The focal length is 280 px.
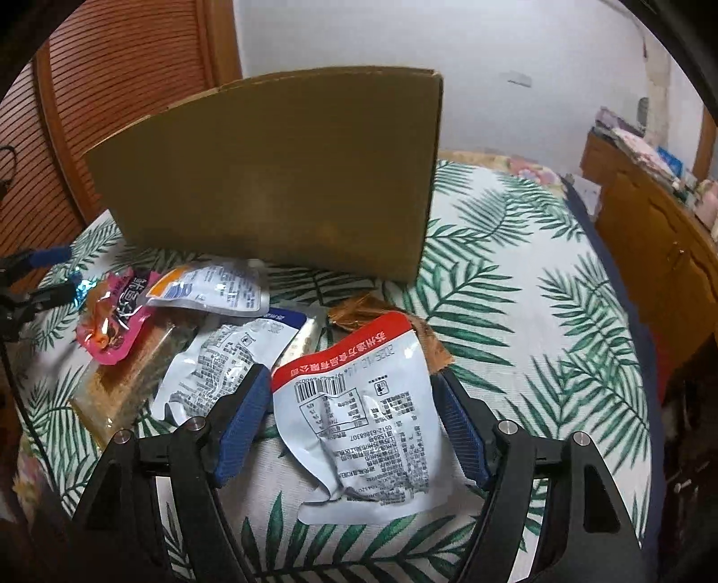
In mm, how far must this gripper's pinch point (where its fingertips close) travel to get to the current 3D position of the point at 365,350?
24

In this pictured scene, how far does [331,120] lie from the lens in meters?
0.104

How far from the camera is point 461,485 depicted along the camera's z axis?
95 millimetres

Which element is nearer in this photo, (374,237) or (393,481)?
(393,481)

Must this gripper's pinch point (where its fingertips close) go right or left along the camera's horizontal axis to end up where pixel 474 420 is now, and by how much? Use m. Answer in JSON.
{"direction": "right", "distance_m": 0.038}

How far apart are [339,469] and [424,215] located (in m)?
0.123

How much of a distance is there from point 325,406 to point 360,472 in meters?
0.030

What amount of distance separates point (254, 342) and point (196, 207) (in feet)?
0.363

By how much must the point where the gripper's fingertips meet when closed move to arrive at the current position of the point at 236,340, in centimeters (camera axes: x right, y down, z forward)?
(-6.0, -1.5, 0.2)

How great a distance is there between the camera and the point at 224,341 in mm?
129

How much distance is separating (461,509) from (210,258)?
0.770 ft

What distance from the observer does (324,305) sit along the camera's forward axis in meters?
0.166

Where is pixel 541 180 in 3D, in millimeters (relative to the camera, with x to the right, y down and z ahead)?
(794, -491, 878)

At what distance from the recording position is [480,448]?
6.5cm

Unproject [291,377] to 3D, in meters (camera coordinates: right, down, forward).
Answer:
(-0.026, 0.035, 0.115)

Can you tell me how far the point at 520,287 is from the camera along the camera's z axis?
0.170 m

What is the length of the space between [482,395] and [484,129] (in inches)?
79.03

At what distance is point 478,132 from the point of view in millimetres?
1513

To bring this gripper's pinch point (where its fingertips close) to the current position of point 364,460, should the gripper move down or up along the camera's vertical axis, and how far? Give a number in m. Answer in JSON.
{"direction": "down", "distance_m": 0.025}

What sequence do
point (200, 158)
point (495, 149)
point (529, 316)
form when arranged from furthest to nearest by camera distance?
point (495, 149)
point (529, 316)
point (200, 158)

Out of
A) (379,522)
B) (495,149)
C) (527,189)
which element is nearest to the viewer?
(379,522)

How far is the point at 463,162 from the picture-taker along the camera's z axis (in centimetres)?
95.5

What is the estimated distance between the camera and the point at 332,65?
4.564 ft

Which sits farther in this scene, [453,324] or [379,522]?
[453,324]

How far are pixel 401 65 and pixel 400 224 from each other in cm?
189.0

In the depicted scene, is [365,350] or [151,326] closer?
[365,350]

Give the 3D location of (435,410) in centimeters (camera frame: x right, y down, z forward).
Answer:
(3.3, 4.3, 9.7)
